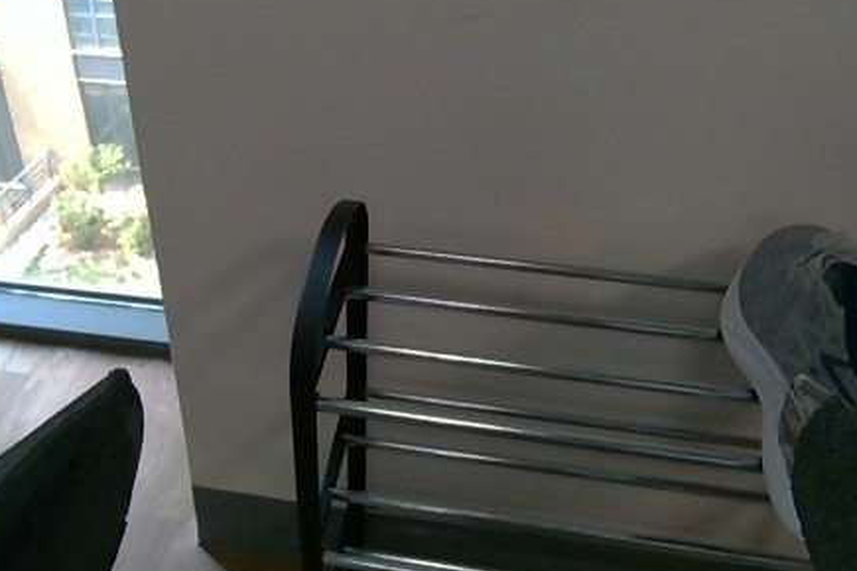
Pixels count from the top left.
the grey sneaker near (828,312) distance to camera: 429 mm
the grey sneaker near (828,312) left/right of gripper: right
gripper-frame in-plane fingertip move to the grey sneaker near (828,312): right 235 mm and down 183 mm
